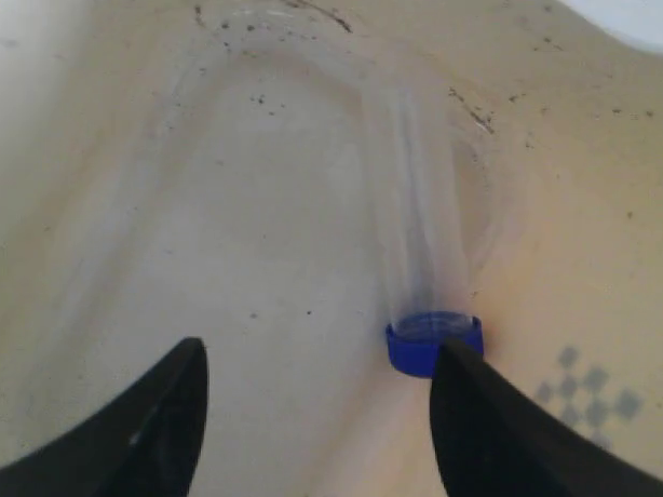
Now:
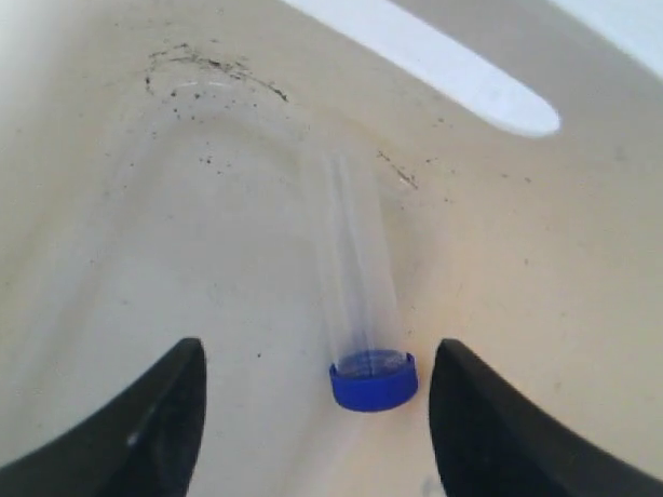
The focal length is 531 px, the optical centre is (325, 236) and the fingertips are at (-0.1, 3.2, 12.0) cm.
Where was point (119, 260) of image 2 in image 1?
[162, 208]
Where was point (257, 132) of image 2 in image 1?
[315, 68]
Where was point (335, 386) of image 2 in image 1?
[391, 348]
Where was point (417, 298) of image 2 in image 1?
[487, 256]
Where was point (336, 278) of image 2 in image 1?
[397, 232]
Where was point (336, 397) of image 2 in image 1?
[392, 360]
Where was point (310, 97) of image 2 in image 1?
[377, 27]
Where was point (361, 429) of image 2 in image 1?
[416, 396]
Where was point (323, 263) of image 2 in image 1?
[383, 215]
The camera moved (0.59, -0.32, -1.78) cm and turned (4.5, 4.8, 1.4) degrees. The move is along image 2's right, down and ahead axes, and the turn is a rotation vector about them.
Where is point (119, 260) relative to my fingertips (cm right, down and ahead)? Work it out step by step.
Match in image 1: (162, 208)
Lens distortion: small
Corrected for the turn = (162, 208) rotated by (-4.5, -4.8, -1.4) degrees = (112, 254)
Parallax in x = 112 - 119 = -7 px, too small to triangulate
Depth by eye ~ 21.0 cm
Right of the camera = (x - centre x) * depth / focal length = (119 - 325) * 21.0 / 531 = -8.1 cm
Down from the camera = (y - centre y) * depth / focal length = (260 - 236) * 21.0 / 531 = 0.9 cm
Offset = (right, down, depth) - fingertips = (-8.1, 0.9, 21.0) - (-0.1, 3.2, 12.0) = (-8.0, -2.3, 9.0) cm
Is that point where the fingertips would close? no
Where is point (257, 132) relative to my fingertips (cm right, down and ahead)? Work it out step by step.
Match in image 1: (315, 68)
Lens distortion: small
Corrected for the turn = (315, 68) rotated by (-4.5, -4.8, -1.4) degrees = (267, 113)
Parallax in y = 113 - 132 = -19 px
Pixels from centre = 113 - 236 = -123 px
Depth = (focal length * move down - pixels from centre * move ahead) / parallax = (531 * (-0.32) - (-123) * (-1.78)) / (-19) = (-169.92 - 218.94) / (-19) = -388.86 / (-19) = 20.5 cm
Right of the camera = (x - centre x) * depth / focal length = (257 - 325) * 20.5 / 531 = -2.6 cm
Down from the camera = (y - centre y) * depth / focal length = (132 - 236) * 20.5 / 531 = -4.0 cm
Offset = (right, down, depth) - fingertips = (-2.6, -4.0, 20.5) - (-0.1, 3.2, 12.0) = (-2.5, -7.2, 8.5) cm
Is that point where the fingertips would close? no
